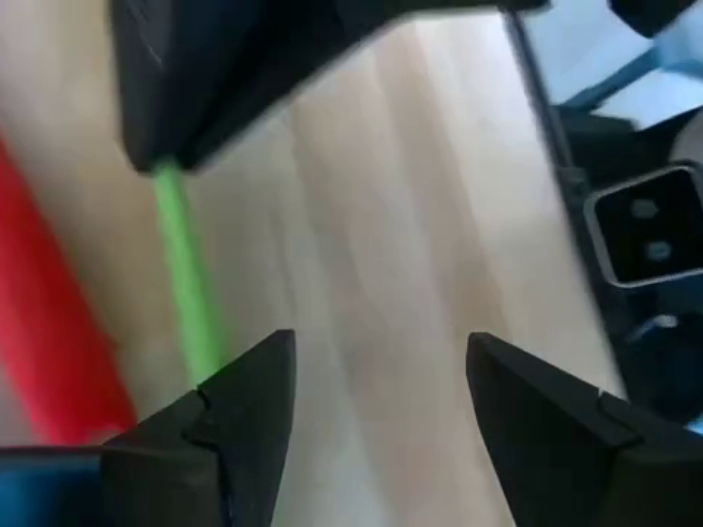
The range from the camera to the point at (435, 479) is 139 millimeters.
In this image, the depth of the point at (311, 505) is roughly 115 millimeters.
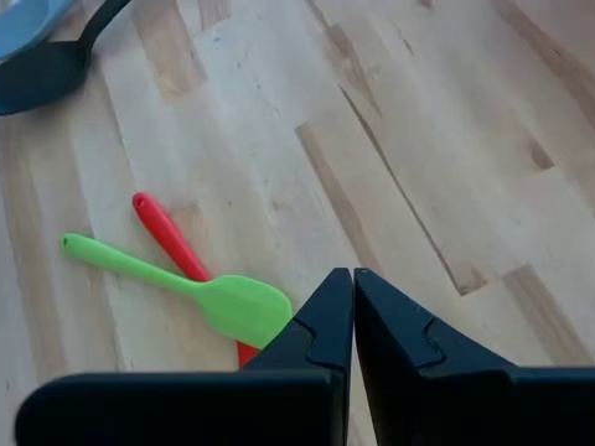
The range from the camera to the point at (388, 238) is 252 millimeters.
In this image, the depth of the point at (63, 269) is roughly 324 millimeters.
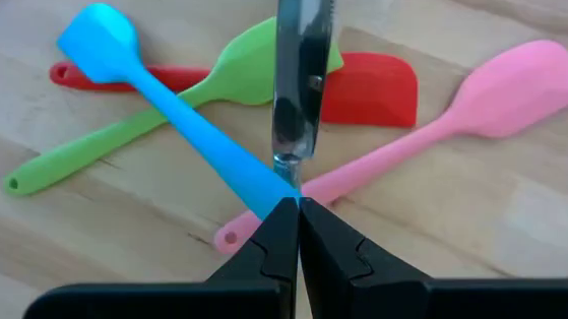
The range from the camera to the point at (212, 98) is 180 millimeters.
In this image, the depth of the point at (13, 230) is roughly 193 millimeters.
